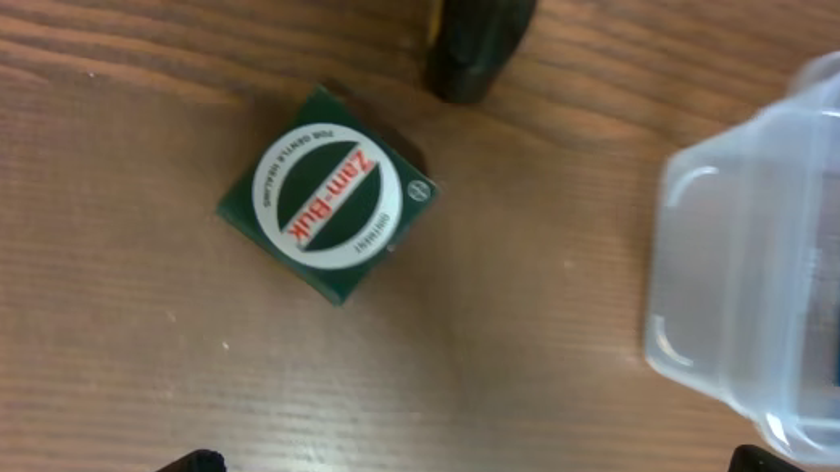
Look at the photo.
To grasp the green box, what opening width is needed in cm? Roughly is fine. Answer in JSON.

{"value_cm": 6}

